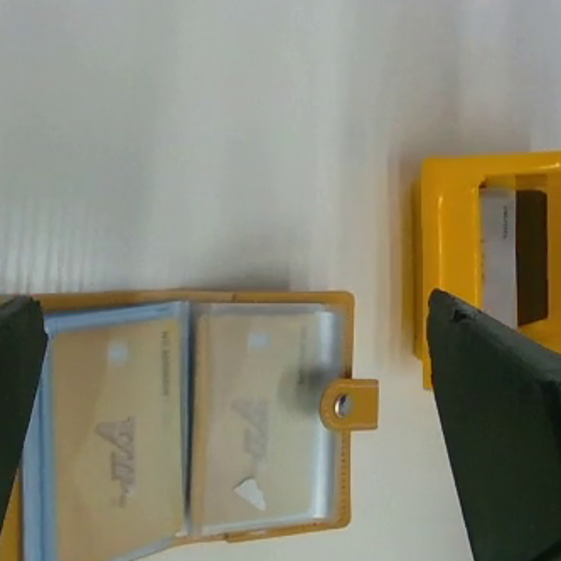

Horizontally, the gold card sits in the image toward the left.
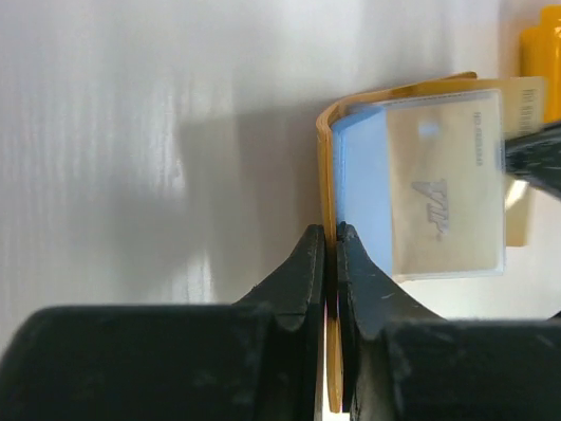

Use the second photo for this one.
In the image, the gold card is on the right.
